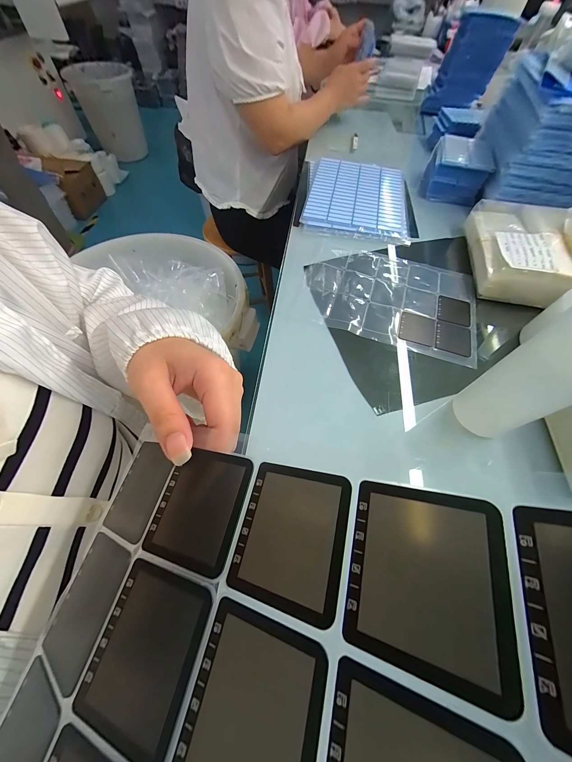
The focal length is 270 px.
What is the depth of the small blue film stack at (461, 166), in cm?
57.6
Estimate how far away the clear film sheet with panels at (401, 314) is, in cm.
43.1
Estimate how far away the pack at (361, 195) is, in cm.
56.4
